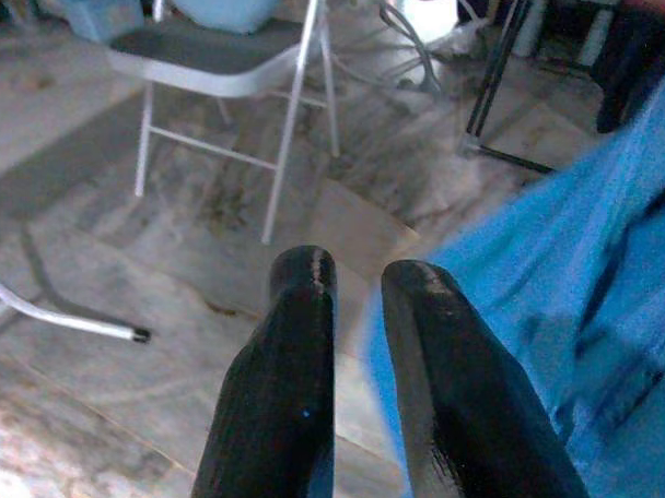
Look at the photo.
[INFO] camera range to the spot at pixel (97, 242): 104 centimetres
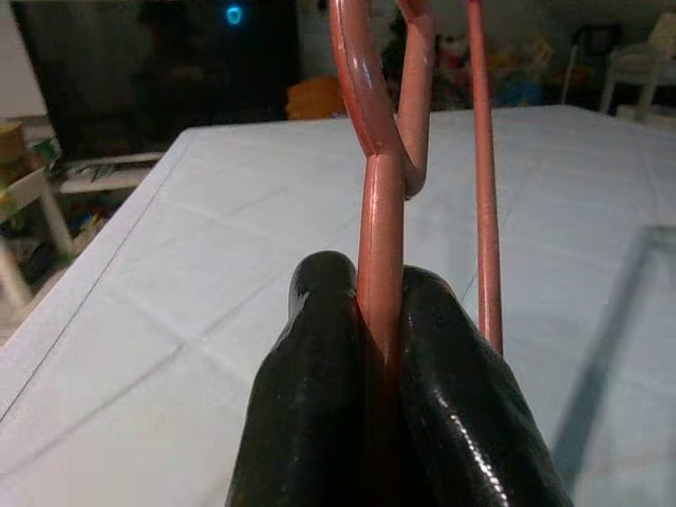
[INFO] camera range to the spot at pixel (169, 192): 46 centimetres
